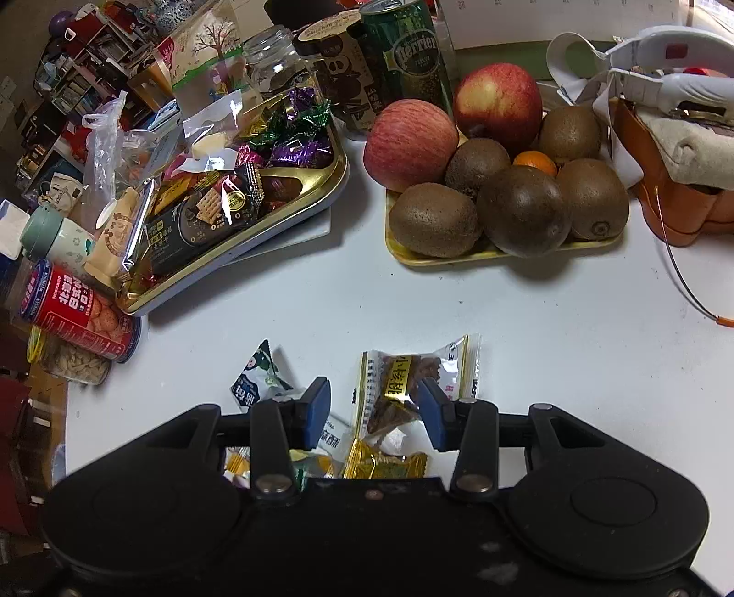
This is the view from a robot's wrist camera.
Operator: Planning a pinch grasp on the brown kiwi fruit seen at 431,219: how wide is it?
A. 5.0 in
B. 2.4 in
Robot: B
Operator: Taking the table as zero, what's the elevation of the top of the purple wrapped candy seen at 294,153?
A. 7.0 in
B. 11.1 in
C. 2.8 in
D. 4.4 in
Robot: C
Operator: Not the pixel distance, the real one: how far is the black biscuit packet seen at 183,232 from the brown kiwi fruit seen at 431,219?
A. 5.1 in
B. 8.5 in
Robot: B
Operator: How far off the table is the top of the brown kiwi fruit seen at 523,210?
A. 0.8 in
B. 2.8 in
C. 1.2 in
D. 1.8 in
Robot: B
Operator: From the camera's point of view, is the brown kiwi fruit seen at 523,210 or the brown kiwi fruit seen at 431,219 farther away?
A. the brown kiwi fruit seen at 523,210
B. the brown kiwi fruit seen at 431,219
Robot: B
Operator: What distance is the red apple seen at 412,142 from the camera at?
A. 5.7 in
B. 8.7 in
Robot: B
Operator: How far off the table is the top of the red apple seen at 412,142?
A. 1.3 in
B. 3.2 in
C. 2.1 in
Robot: B
